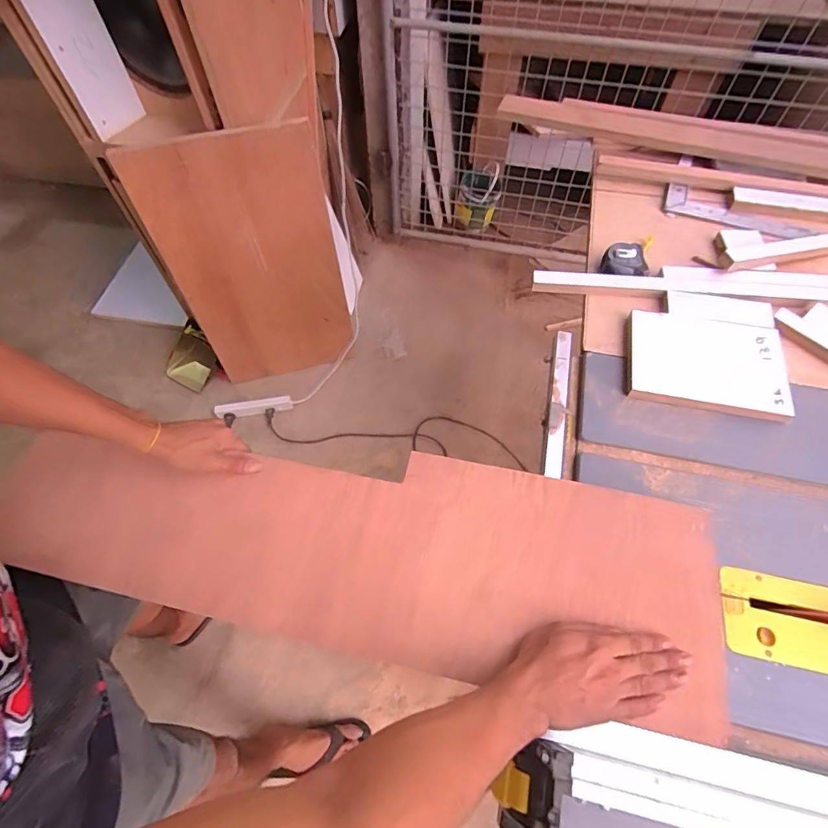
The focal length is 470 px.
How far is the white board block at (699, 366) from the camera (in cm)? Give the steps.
Edge pixels: (627, 356), (789, 379)
Real span ≈ 23.7 cm
Apparent span = sqrt((789 - 627)^2 + (379 - 356)^2) = 164 px
Distance = focal length * real span / apparent span = 470 * 23.7 / 164 = 67.9 cm
